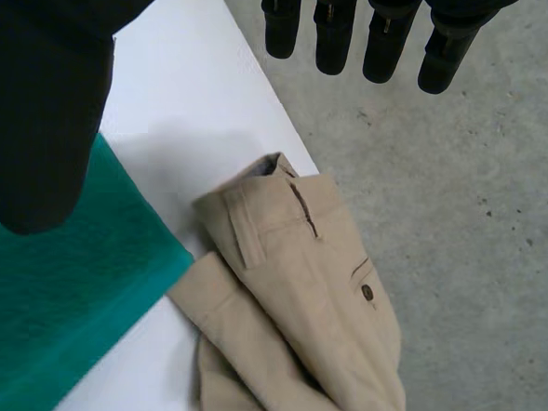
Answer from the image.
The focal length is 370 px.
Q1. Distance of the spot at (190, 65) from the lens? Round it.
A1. Somewhere near 15 inches.

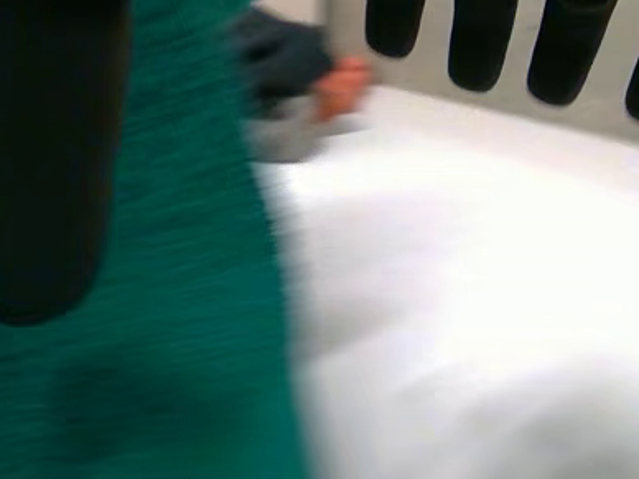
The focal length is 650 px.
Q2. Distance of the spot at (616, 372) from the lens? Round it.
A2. Somewhere near 10 inches.

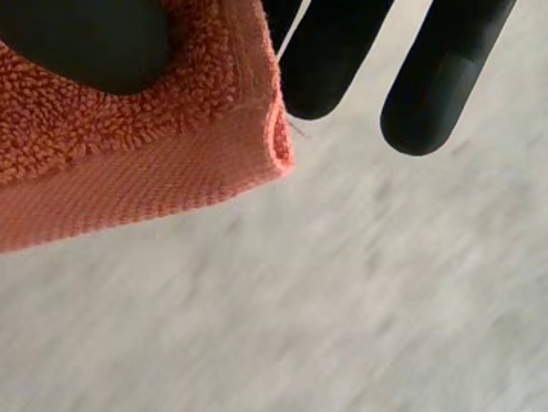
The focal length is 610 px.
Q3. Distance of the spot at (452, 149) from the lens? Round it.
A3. Somewhere near 29 inches.

